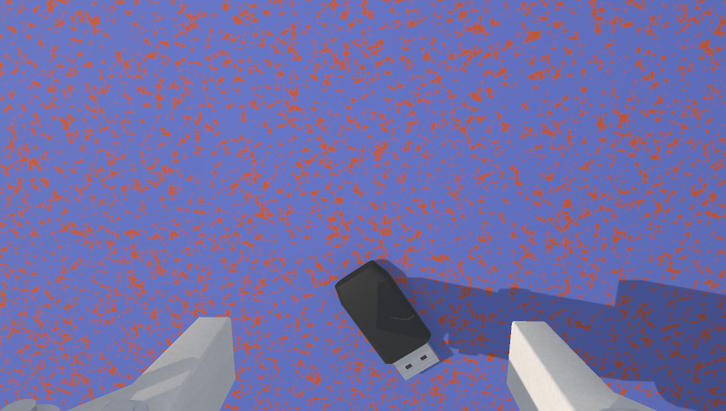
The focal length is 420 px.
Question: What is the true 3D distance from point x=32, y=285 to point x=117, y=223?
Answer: 4.1cm

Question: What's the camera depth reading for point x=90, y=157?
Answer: 13.9cm

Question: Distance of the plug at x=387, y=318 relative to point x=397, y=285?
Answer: 1.2cm

